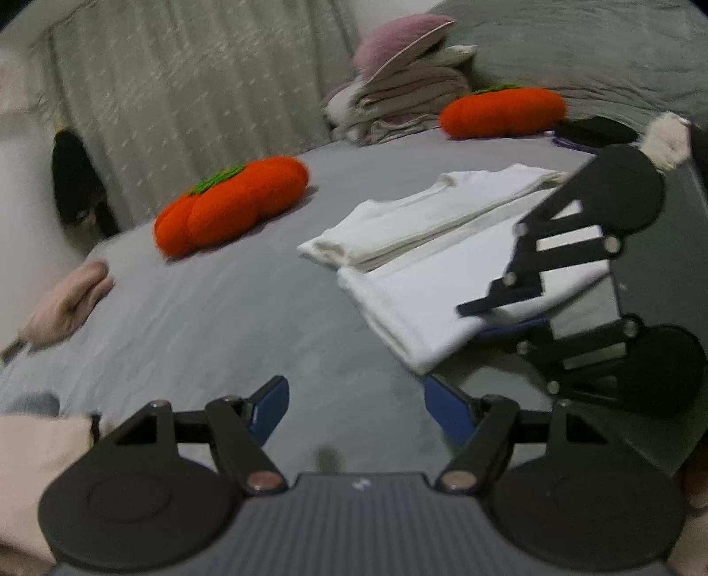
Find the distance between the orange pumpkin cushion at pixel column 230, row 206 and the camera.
It's roughly 55.3 centimeters from the lens.
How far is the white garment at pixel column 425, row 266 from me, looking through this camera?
I'd estimate 29.9 centimeters.
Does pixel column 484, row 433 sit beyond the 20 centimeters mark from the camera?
Nope
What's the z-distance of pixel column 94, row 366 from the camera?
About 34.0 centimeters.
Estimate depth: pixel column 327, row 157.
Close to 111.6 centimeters.
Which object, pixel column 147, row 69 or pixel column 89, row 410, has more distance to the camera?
Probably pixel column 147, row 69.
